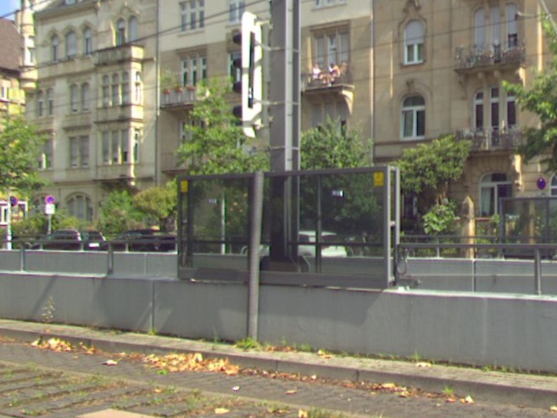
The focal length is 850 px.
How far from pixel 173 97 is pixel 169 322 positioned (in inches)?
1611

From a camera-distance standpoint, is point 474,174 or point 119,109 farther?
point 119,109

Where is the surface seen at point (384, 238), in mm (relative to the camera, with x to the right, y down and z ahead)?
(1030, 281, 8077)

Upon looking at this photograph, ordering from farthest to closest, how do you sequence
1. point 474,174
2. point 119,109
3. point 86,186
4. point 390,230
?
point 86,186, point 119,109, point 474,174, point 390,230

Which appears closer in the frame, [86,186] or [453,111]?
[453,111]

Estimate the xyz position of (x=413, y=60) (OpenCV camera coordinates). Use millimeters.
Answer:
(6588, -7008, 40410)

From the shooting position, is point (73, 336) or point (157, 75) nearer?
point (73, 336)

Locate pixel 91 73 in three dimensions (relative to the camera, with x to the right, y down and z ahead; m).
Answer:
(-11.82, -8.54, 56.77)

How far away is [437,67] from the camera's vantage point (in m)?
39.0

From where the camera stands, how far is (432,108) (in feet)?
129

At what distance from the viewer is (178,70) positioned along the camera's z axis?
169 ft

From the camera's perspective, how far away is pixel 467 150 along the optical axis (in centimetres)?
3618

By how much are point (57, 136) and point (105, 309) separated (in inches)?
1973

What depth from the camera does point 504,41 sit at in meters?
36.8

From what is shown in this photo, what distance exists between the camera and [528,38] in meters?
35.8

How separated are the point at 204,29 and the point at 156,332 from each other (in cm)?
4117

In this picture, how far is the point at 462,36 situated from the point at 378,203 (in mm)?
31609

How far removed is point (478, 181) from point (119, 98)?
990 inches

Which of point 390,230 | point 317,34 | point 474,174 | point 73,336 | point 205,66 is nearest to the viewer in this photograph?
point 390,230

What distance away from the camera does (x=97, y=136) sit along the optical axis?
54794mm

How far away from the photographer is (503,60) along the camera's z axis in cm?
3662

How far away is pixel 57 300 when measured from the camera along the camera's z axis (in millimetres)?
11796

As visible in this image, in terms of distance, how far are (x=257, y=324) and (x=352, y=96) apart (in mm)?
34199
